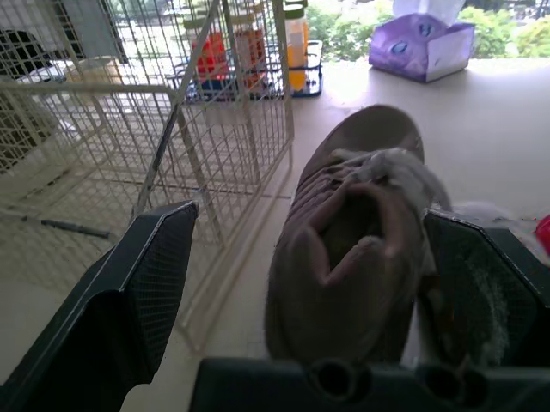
<question>What's the depth of point (202, 186) in this frame, in metres?</question>
<answer>0.198</answer>
<question>How much distance separates the camera from point (45, 166), in metres?</question>
<answer>0.367</answer>
<question>Is point (365, 333) nearer to the camera than point (138, 257), or the other way round?</question>
<answer>point (138, 257)</answer>
